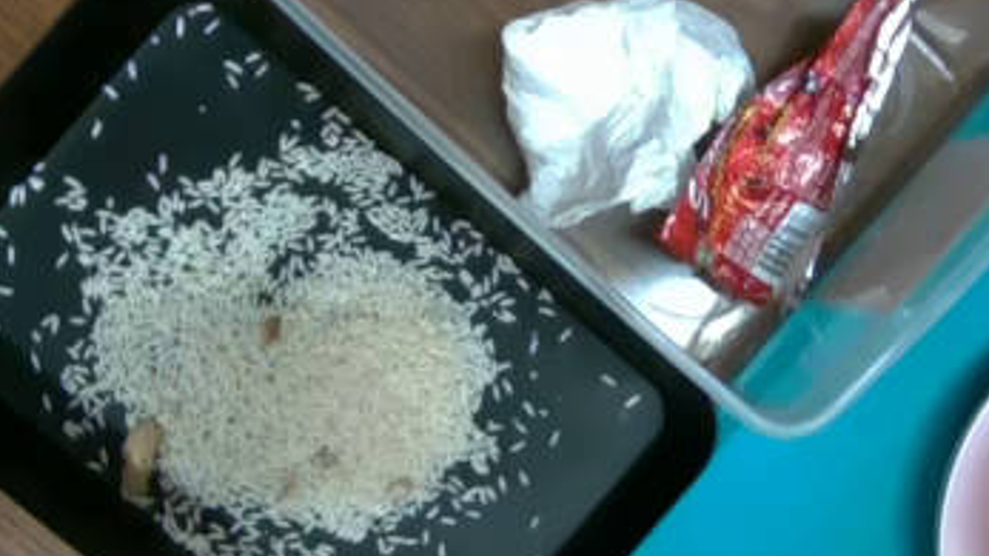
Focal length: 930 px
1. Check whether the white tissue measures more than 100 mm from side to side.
Nope.
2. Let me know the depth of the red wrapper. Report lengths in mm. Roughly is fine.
Around 328 mm.
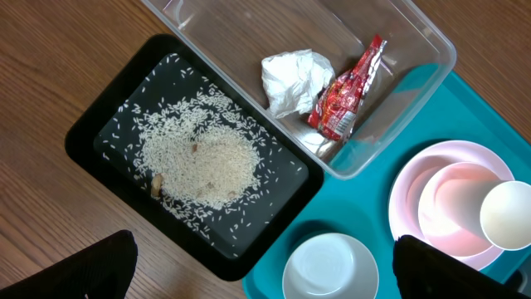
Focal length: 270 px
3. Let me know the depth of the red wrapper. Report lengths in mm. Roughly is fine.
Around 328 mm.
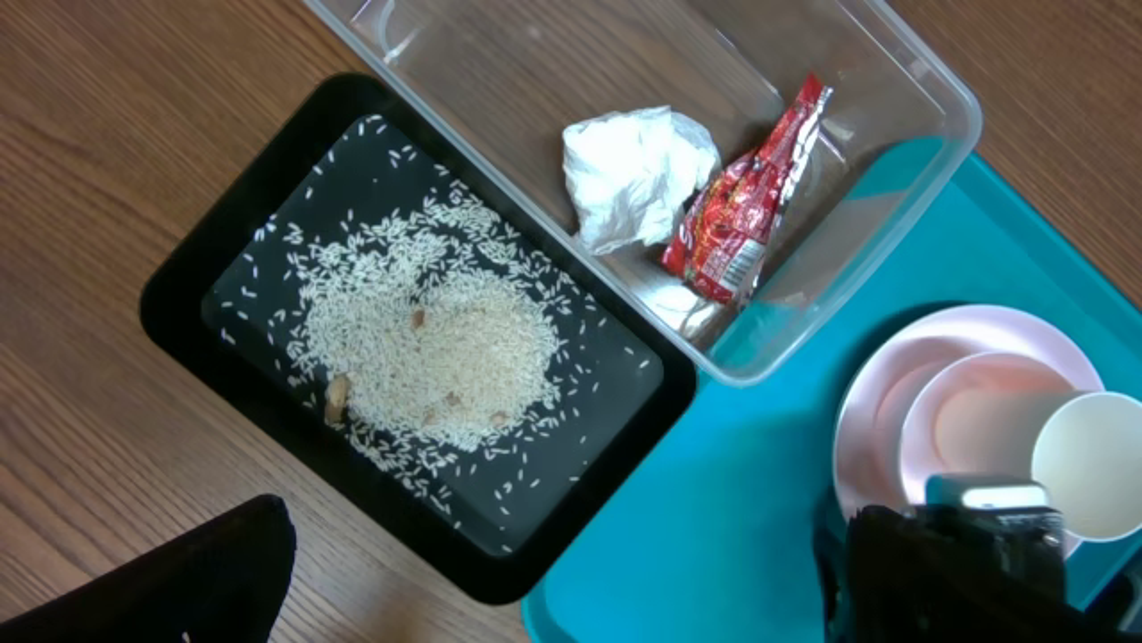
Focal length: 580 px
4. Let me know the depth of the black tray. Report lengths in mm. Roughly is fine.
Around 365 mm.
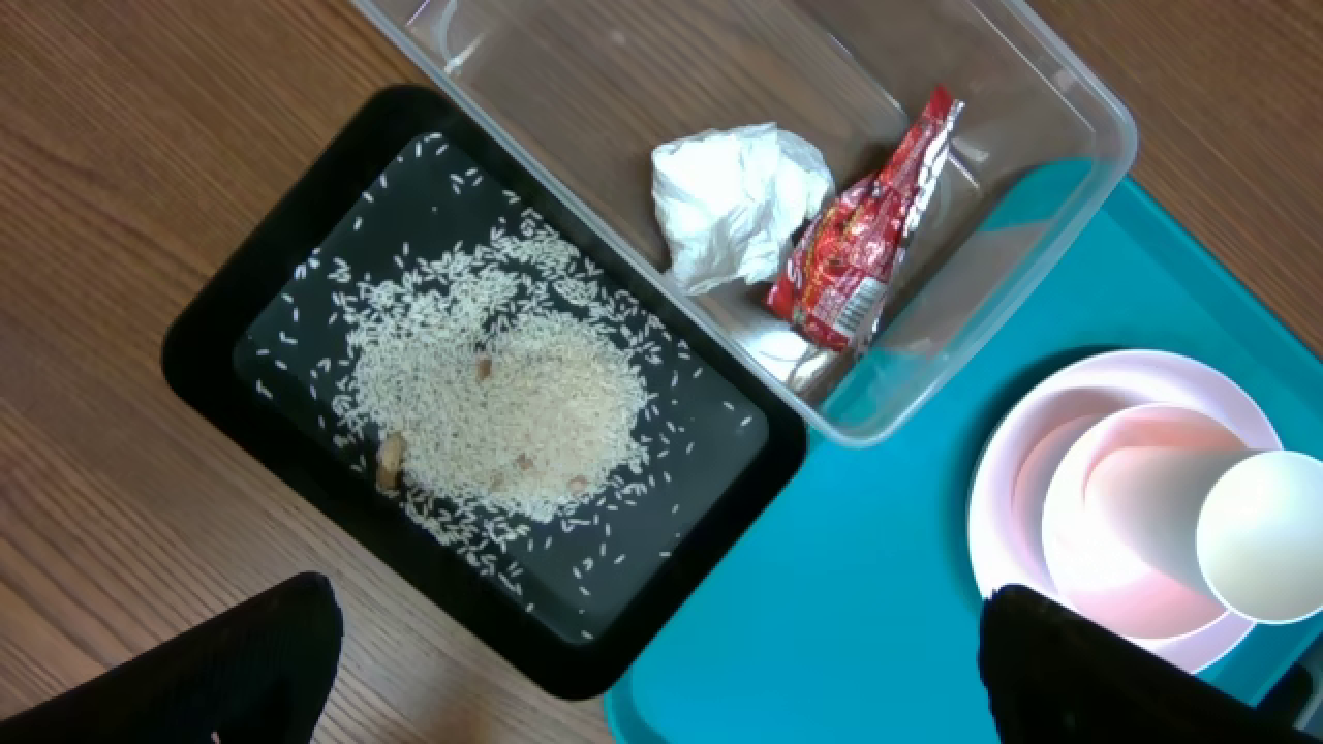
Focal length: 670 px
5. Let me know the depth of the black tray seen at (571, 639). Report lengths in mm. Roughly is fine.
Around 366 mm.
